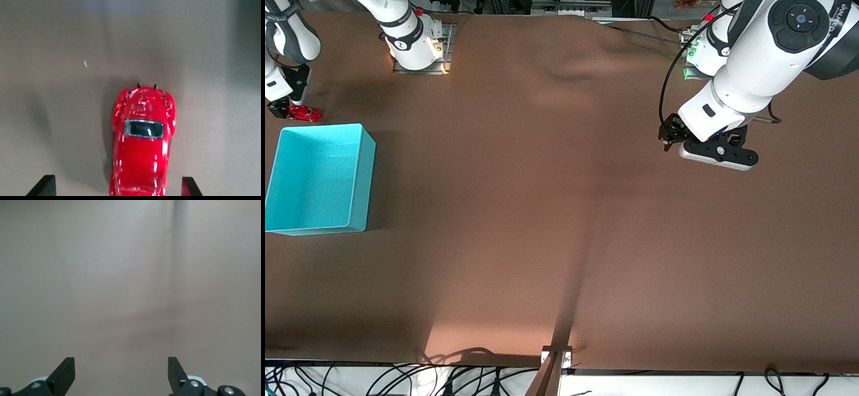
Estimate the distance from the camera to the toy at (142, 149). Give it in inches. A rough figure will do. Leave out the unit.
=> 6
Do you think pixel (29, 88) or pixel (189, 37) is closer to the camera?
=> pixel (189, 37)
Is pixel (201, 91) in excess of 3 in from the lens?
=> yes
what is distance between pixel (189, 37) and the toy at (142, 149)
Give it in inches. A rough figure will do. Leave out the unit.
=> 3
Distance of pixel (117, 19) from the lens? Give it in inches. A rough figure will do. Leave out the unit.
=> 6
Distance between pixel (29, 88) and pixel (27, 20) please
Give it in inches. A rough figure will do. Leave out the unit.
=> 2
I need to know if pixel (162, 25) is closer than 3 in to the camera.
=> no
